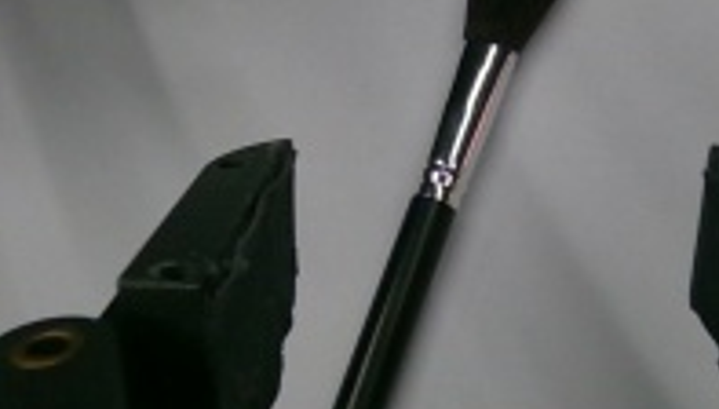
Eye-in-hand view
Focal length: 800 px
1. Determine whether pixel (260, 217) is located at a distance greater than 0.21 meters from the camera. (yes/no)
No
2. I need the actual distance from pixel (177, 283) to pixel (89, 231), not the on-screen one. Measure in m.
0.171 meters
3. Nearer to camera: pixel (629, 155), or pixel (180, 337)?
Pixel (180, 337)
